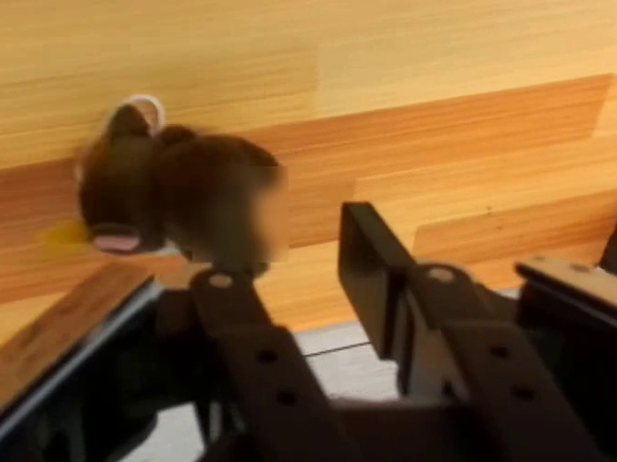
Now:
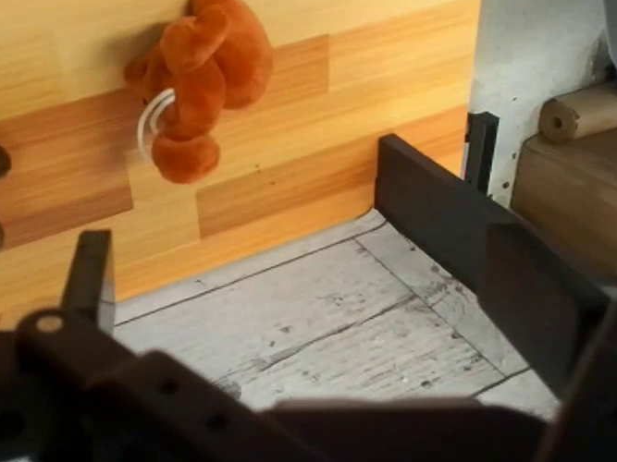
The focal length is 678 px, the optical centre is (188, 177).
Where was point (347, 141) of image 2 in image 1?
[593, 193]
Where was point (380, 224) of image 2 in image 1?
hidden
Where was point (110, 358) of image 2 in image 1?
on the gripper
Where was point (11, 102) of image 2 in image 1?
[255, 113]
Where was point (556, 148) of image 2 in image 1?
out of view
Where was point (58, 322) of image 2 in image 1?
on the gripper
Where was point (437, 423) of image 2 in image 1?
on the gripper
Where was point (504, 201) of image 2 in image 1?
out of view
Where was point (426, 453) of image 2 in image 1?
on the gripper
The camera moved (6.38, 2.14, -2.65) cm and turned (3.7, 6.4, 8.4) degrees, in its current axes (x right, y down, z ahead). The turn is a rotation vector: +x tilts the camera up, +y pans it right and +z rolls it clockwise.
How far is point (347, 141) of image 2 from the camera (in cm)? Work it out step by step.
In image 1: (593, 193)
Lens distortion: small
With the camera's turn undone = (593, 193) rotated by (-3.7, -6.4, -8.4) degrees = (498, 184)
Parallax in x = 498 − 347 = 151 px
Pixels from centre = 498 − 188 = 310 px
Depth = (focal length × move right − pixels from centre × move ahead) / parallax = (678 × 6.38 − 310 × (-2.65)) / 151 = (4325.64 − (-821.5)) / 151 = 5147.14 / 151 = 34.1 cm
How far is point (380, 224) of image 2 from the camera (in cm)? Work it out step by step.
In image 1: hidden, so can't triangulate
Depth by eye ≈ 36.1 cm
